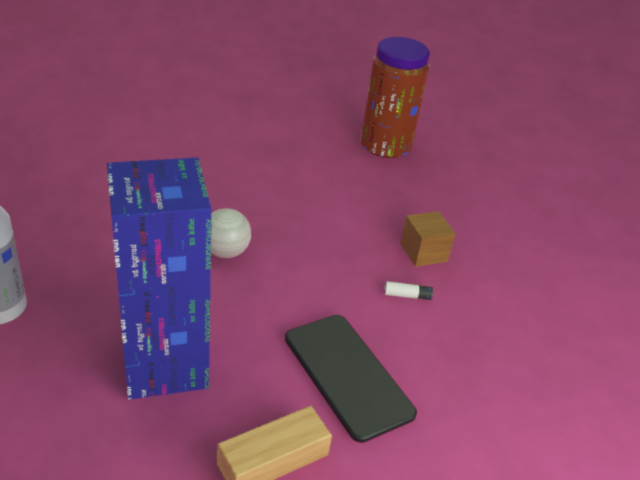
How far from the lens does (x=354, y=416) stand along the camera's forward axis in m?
0.659

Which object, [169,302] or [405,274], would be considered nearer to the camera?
[169,302]

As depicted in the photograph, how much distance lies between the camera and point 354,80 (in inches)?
46.22

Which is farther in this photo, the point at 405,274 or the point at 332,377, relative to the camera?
the point at 405,274

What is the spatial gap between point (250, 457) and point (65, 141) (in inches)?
21.53

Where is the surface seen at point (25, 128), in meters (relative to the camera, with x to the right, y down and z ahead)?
(-0.384, -0.146, 0.973)

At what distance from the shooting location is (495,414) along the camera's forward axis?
0.688 m

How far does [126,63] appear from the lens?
113.9cm

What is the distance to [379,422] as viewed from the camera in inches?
25.86

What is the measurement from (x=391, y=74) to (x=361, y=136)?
115mm

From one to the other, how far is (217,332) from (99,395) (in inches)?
5.03

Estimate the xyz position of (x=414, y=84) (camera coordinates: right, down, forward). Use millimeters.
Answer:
(119, -195, 937)

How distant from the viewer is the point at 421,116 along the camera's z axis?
3.632 feet

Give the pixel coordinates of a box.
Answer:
(162, 273)

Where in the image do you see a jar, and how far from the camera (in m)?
(394, 96), 0.944 m

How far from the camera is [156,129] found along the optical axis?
1004 mm

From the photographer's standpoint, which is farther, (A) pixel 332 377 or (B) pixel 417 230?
(B) pixel 417 230

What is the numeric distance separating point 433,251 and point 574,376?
0.199 metres

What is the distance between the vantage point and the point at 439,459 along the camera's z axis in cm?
64.3
